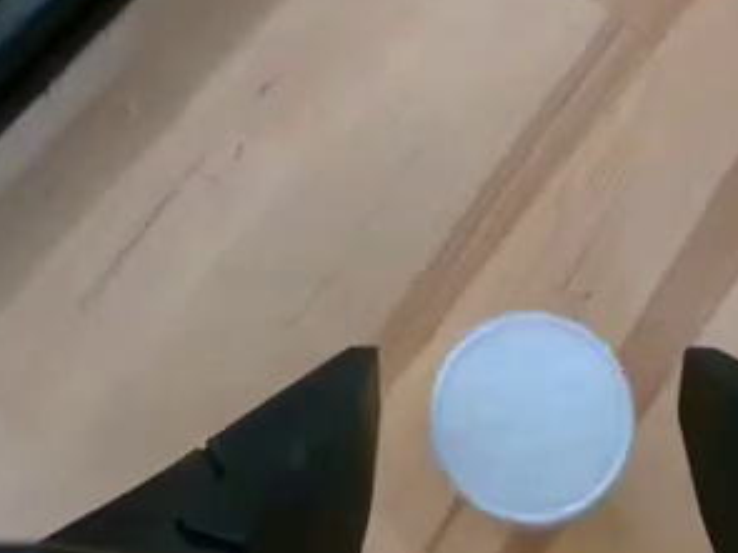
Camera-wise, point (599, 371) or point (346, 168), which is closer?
Point (599, 371) is the nearer one.
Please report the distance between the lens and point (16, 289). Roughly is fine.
Depth: 166 millimetres.
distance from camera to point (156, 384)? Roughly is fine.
The depth is 162 millimetres.
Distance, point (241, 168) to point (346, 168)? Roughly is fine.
Looks like 21 millimetres.
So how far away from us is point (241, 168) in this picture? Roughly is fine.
It's roughly 169 millimetres from the lens.
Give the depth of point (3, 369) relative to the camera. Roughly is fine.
The camera is 163 millimetres from point (3, 369).
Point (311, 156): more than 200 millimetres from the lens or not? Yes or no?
No
